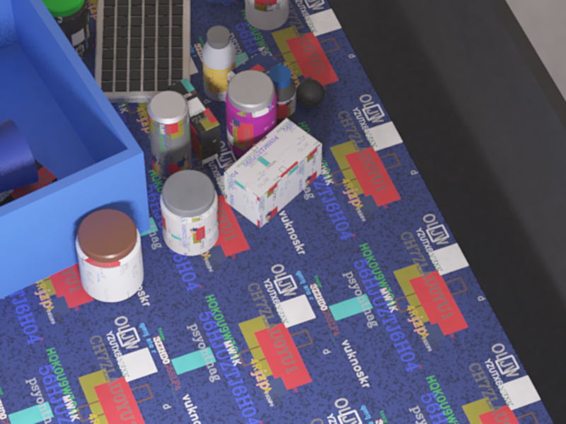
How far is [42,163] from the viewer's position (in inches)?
112.39

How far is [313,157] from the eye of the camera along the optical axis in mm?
2799

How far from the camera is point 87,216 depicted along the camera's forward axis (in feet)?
8.802

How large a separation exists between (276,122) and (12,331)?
447mm

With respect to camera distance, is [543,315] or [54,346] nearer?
[54,346]

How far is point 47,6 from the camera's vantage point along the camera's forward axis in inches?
112.71

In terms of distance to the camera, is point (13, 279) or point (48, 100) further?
point (48, 100)

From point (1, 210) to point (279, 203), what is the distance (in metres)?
0.388

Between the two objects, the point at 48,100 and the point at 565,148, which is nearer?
the point at 565,148

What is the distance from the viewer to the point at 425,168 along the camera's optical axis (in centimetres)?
327.4

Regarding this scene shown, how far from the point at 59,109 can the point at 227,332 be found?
1.388 feet

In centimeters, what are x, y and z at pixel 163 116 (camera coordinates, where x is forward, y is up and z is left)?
(273.5, 12.2, 15.3)

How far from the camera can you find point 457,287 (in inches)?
108.15

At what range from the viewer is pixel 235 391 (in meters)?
2.660

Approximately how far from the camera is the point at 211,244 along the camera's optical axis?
277.0 cm

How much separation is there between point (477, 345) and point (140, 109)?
576mm

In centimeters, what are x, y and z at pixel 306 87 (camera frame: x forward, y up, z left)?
(288.2, 16.7, -3.2)
